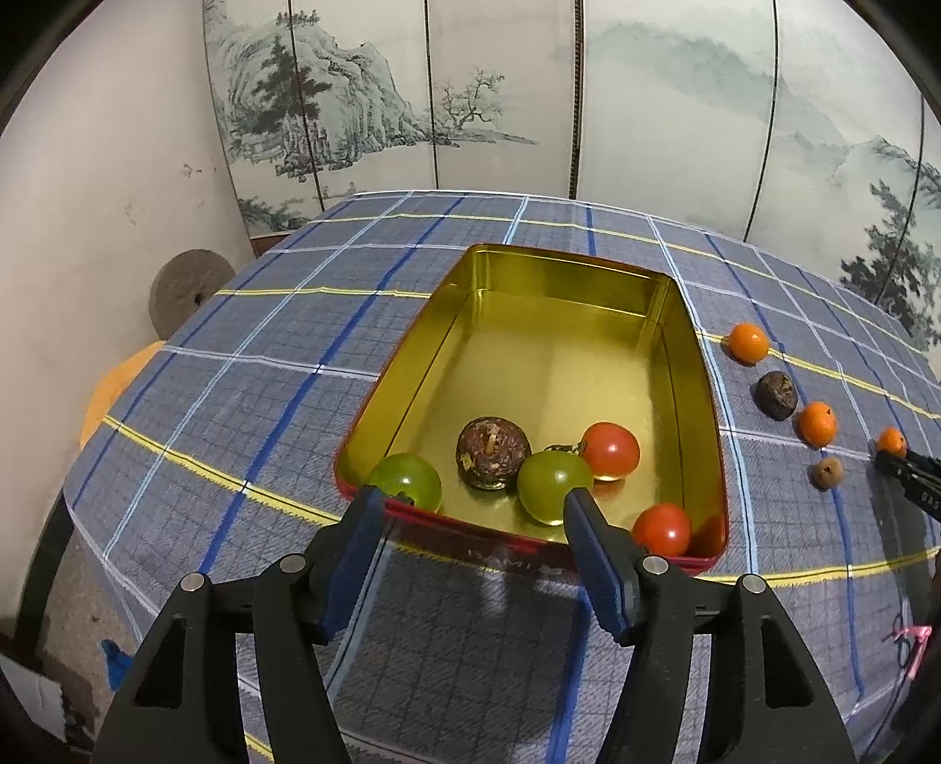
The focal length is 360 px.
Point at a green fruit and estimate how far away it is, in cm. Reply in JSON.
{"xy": [547, 476], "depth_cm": 16.0}
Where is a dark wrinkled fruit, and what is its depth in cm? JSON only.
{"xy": [491, 452], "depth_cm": 17.9}
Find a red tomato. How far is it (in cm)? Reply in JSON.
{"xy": [661, 529], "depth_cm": 14.2}
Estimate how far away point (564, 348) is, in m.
0.266
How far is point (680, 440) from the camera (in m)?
0.203
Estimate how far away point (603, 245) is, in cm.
40.0
